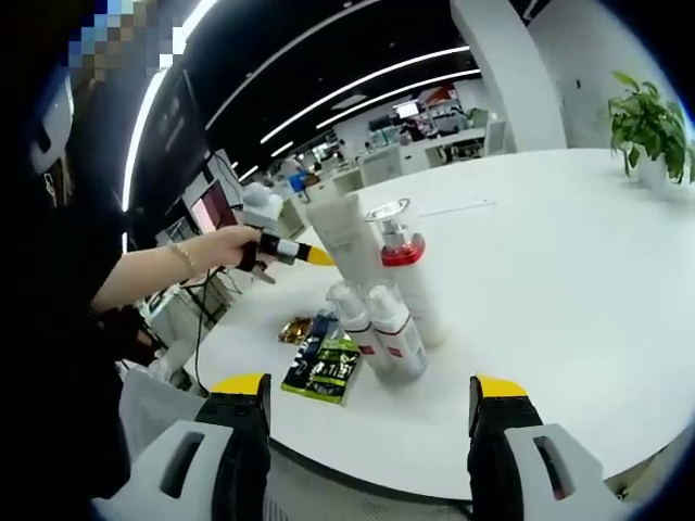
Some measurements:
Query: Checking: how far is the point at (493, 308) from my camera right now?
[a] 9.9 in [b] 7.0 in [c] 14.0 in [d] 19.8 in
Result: [a]
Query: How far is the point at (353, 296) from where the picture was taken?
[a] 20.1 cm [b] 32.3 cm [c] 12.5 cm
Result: [a]
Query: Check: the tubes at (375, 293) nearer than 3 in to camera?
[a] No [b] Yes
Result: [a]
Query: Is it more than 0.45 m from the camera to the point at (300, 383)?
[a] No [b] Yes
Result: [a]
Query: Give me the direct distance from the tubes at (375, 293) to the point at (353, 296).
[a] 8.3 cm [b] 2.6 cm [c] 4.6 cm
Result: [b]
